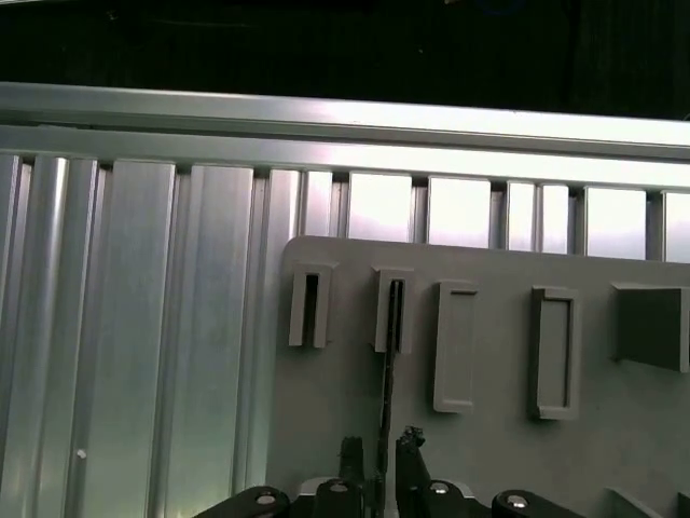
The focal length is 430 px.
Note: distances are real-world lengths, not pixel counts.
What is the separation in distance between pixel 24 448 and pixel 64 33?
1.119m

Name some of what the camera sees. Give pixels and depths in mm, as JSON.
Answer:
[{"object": "grey holder plate", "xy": [496, 442], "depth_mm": 194}]

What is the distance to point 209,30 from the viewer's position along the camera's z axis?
0.992m

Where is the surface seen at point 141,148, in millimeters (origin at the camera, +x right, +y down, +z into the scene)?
(-100, -58, 210)

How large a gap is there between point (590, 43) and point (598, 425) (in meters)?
1.120

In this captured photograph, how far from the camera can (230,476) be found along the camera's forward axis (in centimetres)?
20.4

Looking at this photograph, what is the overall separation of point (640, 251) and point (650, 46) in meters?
1.138

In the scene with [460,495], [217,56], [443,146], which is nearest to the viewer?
[460,495]

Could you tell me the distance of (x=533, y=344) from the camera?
199mm

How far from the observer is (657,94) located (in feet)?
3.319

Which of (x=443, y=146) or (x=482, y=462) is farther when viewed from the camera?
(x=443, y=146)

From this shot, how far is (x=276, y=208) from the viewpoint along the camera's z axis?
0.210 meters

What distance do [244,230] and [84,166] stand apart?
0.281ft

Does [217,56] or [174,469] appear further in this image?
[217,56]

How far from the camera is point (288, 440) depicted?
7.88 inches

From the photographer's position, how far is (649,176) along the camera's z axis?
0.214 metres

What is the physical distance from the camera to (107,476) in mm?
203

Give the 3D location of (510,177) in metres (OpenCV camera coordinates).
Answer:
(0.084, -0.044, 0.213)
